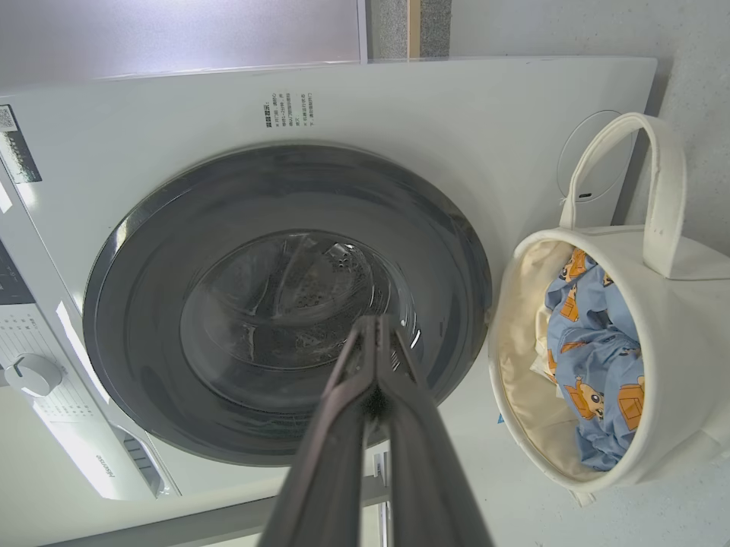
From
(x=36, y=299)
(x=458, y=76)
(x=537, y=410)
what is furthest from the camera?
(x=537, y=410)

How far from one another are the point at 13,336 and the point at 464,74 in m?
0.61

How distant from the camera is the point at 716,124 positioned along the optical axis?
413 millimetres

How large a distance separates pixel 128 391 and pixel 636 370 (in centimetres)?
55.0

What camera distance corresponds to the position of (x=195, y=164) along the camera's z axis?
1.232ft

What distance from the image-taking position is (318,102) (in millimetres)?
362

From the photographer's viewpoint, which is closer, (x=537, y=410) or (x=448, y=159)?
(x=448, y=159)

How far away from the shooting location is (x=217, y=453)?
53.1 centimetres

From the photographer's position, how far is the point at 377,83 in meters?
0.36

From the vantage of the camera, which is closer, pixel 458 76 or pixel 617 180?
pixel 458 76

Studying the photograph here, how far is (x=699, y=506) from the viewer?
0.45 m

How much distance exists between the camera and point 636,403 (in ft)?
1.13

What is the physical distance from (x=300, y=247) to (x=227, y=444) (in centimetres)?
30.5

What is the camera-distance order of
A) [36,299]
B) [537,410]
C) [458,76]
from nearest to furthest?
[458,76] < [36,299] < [537,410]

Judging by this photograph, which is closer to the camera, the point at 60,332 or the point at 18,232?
the point at 18,232

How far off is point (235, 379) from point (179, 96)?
1.197 feet

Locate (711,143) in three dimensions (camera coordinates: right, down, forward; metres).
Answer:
(0.417, -0.157, 0.421)

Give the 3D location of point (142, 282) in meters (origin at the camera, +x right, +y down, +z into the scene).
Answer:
(-0.224, 0.010, 0.384)

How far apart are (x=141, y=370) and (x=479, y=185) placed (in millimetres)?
443

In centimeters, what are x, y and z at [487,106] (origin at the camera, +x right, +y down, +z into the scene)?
(12.7, -17.4, 38.3)

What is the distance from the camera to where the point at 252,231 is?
1.276 feet

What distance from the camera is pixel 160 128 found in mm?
356

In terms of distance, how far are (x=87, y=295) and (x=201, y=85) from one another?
9.25 inches
